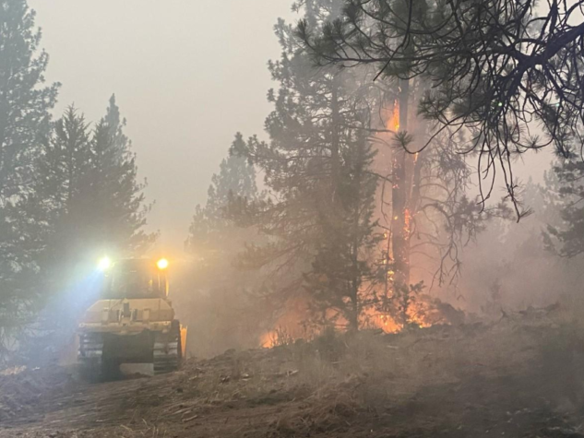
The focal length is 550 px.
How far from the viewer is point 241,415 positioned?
7150 millimetres

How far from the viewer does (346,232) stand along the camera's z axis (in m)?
14.0

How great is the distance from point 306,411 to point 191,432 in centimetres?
137

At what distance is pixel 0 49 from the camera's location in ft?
89.0

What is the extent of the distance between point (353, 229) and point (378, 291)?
3.56 meters

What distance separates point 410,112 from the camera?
22867 millimetres

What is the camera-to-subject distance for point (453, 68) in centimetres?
518

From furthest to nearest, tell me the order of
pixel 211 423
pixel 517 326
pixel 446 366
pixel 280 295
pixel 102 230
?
pixel 102 230, pixel 280 295, pixel 517 326, pixel 446 366, pixel 211 423

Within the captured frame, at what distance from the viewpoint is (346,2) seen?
20.9 feet

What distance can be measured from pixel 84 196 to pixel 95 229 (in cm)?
145

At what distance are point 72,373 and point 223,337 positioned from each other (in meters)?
10.7

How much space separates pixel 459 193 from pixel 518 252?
1188cm

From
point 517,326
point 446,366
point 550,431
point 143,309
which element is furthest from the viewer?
point 143,309

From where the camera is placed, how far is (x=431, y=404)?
6729 millimetres

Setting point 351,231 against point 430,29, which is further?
point 351,231

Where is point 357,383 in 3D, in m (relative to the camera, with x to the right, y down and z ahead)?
(0.95, 2.37, 7.83)

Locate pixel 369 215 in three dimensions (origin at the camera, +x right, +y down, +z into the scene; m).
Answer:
(2.11, -0.10, 14.68)

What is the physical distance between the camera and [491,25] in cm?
494

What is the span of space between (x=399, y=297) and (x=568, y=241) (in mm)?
5936

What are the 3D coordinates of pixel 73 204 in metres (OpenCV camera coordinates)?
(-9.24, -0.63, 24.06)

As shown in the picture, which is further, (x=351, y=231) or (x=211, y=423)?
(x=351, y=231)

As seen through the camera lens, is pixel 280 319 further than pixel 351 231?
Yes

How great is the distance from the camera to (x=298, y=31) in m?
6.23
